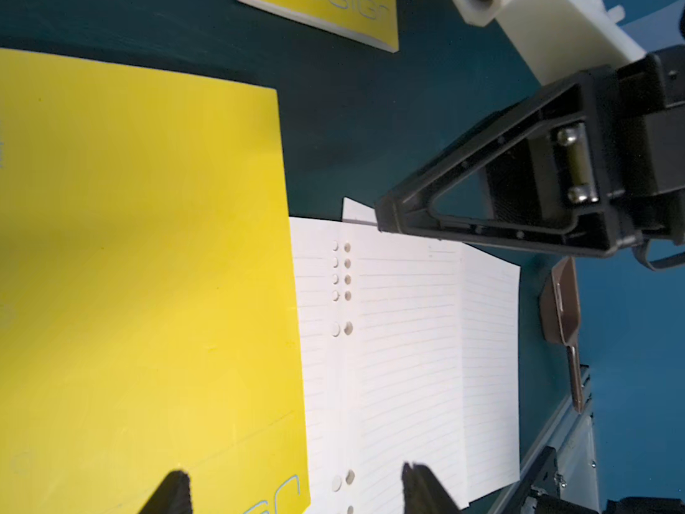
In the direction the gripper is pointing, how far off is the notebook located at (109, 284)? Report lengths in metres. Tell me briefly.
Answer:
0.074 meters.
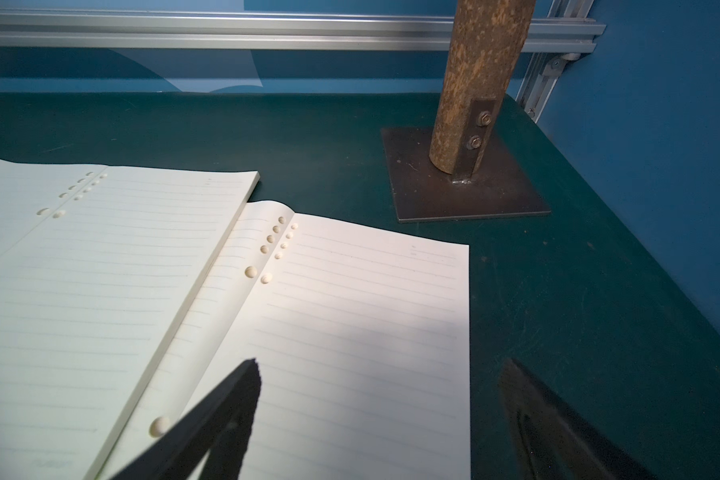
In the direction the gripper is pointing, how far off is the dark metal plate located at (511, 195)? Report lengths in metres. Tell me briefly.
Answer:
0.200 meters.
